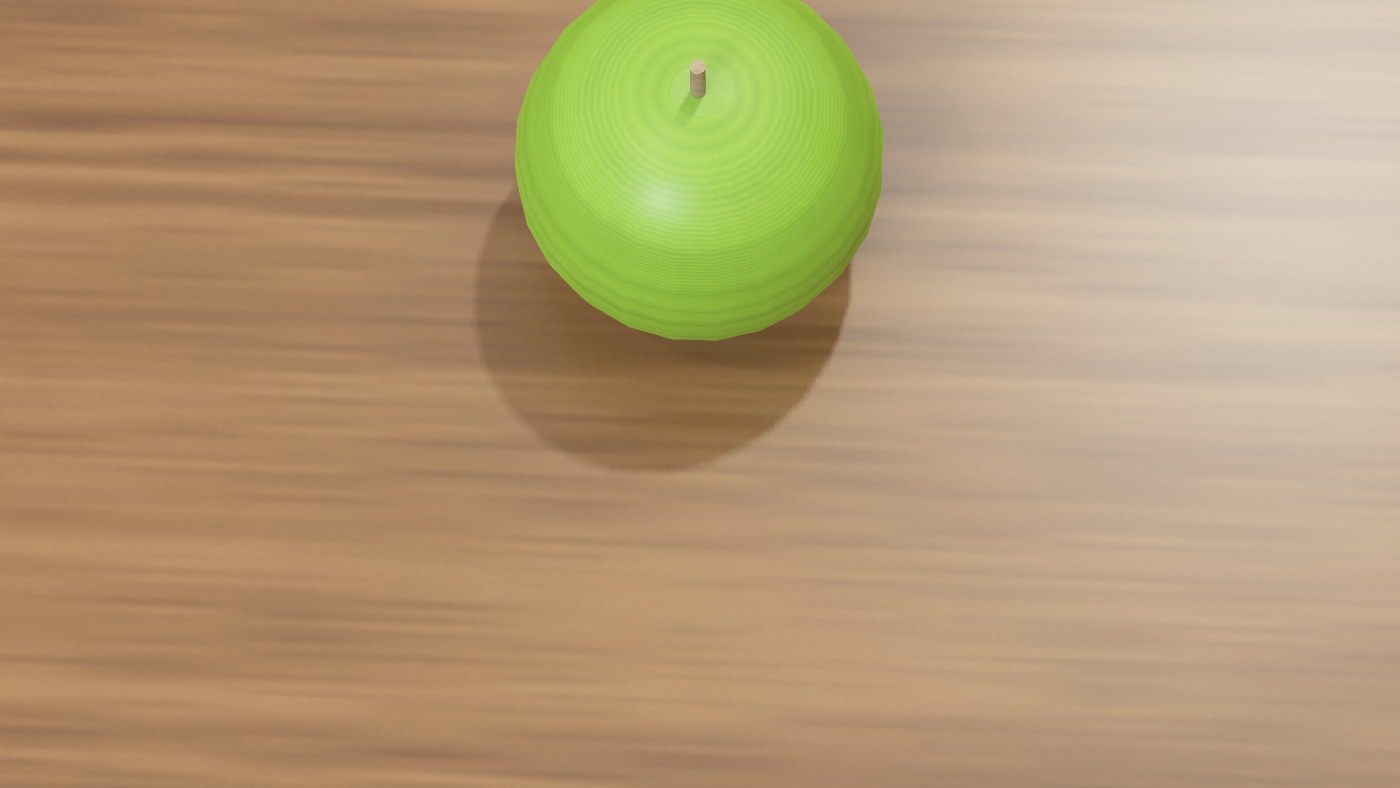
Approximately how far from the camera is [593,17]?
33.95 inches

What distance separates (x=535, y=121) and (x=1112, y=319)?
0.348 feet

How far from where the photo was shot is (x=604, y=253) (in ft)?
2.801

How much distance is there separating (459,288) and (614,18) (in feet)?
0.206

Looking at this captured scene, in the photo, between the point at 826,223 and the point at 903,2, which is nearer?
the point at 826,223

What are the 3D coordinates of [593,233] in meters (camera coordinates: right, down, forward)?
(-0.017, -0.026, 0.853)

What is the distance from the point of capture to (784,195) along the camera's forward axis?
84.8 centimetres

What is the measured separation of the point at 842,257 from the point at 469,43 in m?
0.087

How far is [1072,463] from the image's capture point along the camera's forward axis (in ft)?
2.903

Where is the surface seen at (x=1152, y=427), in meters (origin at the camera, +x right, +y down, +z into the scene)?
(0.075, 0.006, 0.887)

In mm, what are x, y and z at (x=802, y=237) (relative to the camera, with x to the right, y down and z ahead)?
(16, -25, 853)

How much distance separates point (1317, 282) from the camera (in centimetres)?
89.5

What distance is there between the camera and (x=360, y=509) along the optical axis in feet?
2.898

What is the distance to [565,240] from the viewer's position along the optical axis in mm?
858

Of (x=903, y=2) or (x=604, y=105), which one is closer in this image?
(x=604, y=105)

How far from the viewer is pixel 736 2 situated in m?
0.857

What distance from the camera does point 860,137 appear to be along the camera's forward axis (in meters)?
0.859

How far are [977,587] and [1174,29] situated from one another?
0.106 metres

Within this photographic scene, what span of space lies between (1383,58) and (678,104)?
0.135 m

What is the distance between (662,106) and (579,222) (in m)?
0.024
